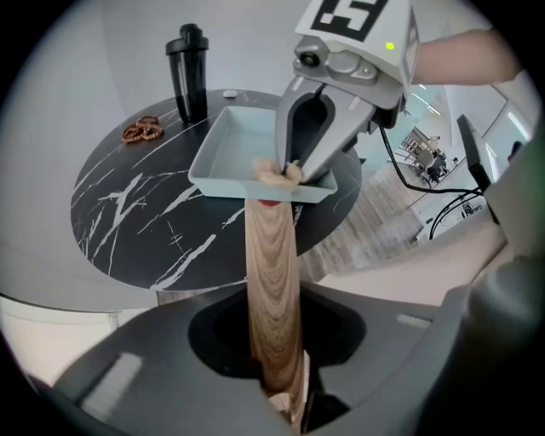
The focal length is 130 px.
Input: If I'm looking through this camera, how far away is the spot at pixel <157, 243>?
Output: It's roughly 10.6 cm from the lens.
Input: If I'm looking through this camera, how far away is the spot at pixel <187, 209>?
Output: It's roughly 13.0 cm from the lens.
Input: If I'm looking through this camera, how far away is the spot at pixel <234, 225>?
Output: It's roughly 13.1 cm from the lens.
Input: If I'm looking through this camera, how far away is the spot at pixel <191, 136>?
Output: It's roughly 19.9 cm from the lens.
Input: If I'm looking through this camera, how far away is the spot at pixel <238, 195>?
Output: It's roughly 13.7 cm from the lens.
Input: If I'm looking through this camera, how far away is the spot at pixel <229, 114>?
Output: It's roughly 19.8 cm from the lens.
